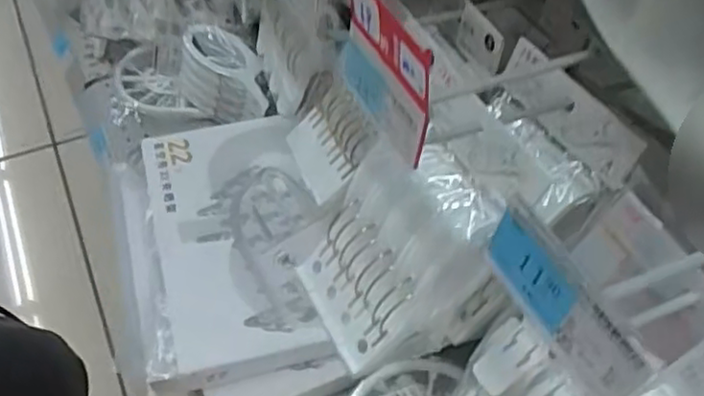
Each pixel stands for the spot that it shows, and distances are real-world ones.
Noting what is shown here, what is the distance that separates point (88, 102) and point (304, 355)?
1.718 feet

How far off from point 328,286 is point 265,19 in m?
0.305

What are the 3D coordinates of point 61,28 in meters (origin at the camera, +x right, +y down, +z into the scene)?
(-0.468, -0.274, 1.058)

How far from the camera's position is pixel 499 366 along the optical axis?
1.517 ft

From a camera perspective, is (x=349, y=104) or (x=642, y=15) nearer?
(x=642, y=15)

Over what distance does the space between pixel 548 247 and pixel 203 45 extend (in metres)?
0.697

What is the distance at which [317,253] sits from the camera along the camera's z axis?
0.533 m

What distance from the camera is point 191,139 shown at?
0.824 m

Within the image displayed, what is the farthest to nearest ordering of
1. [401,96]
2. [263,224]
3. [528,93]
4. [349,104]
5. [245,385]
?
[263,224] → [245,385] → [349,104] → [528,93] → [401,96]

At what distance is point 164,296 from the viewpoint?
686mm

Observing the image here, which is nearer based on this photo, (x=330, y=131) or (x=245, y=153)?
(x=330, y=131)

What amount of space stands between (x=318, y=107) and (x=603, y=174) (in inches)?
9.41

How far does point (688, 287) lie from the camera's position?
367 mm

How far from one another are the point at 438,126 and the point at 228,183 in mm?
371

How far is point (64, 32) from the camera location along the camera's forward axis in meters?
1.052

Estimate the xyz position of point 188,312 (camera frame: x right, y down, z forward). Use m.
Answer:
(-0.165, 0.115, 0.678)

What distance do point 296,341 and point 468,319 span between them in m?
0.209

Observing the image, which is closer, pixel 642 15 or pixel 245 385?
pixel 642 15

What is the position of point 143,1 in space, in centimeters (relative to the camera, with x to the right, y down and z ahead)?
(-31.1, -29.3, 98.6)

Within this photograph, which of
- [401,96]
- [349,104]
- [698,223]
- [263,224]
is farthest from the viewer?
[263,224]

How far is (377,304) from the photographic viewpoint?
489 millimetres

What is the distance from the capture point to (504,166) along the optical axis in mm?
427

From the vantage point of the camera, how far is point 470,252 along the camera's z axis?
0.443 m
